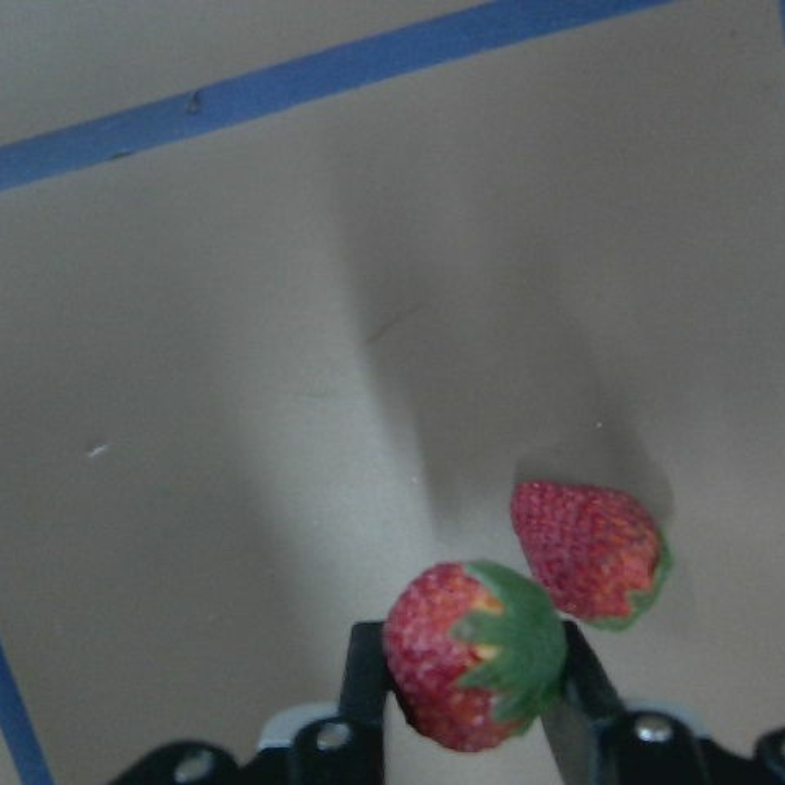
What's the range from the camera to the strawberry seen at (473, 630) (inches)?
5.4 inches.
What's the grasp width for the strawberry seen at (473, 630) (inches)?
1.3 inches.
